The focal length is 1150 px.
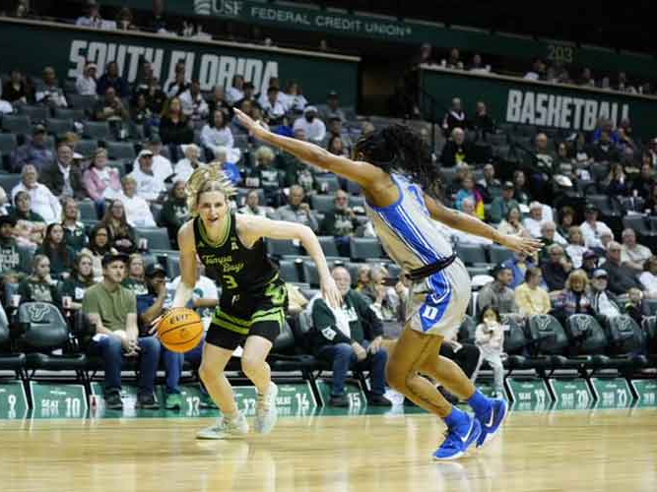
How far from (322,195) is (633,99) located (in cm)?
1279

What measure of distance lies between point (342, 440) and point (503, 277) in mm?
6499

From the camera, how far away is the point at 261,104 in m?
19.3

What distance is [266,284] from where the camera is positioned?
303 inches

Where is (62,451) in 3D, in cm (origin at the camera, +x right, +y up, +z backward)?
(-157, -121, -673)

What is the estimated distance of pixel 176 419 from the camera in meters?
9.70

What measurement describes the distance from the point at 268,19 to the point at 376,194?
57.1 ft

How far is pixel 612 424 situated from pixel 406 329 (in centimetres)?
394

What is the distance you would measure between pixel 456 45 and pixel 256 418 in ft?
62.2

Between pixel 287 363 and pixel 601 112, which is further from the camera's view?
pixel 601 112

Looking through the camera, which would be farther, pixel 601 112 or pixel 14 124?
pixel 601 112

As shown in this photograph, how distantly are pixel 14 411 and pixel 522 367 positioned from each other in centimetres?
621

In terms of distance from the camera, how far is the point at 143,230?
1379cm

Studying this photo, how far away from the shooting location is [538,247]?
6.94 metres

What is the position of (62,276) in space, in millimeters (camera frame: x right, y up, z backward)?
(-2806, -317, -12043)

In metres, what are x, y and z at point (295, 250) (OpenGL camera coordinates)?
(-0.44, -0.06, -14.89)

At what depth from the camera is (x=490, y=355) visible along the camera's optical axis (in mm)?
13180

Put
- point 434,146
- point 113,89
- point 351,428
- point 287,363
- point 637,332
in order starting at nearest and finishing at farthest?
point 351,428, point 287,363, point 637,332, point 113,89, point 434,146

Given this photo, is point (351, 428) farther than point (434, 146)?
No

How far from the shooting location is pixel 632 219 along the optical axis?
20150 mm

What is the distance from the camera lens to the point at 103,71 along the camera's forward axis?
65.0 ft

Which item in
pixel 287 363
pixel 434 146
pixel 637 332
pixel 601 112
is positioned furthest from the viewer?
pixel 601 112

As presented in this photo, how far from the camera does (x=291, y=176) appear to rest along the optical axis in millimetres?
16697
